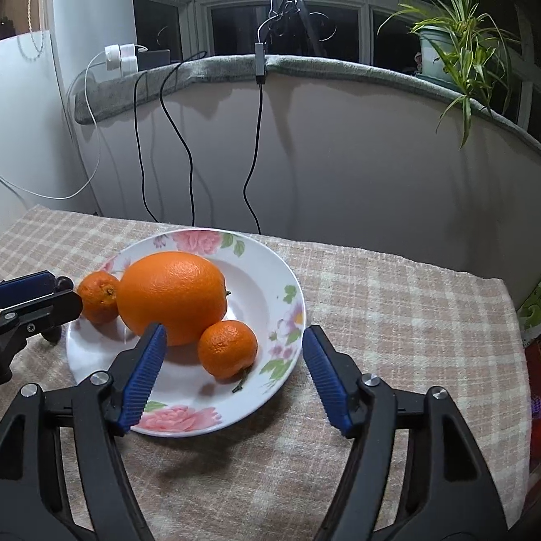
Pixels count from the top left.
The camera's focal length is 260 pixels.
For this image, determine the depth of the large orange located at (178, 290).
[A] 49 millimetres
[B] 85 millimetres
[C] 146 millimetres
[D] 29 millimetres
Answer: [C]
How far is the smaller mandarin located at (229, 346) to the flowered plate located at (187, 403)?
[A] 81 millimetres
[B] 45 millimetres
Answer: [B]
Please work out how wide the smaller mandarin located at (229, 346) is.
[A] 36 millimetres
[B] 74 millimetres
Answer: [A]
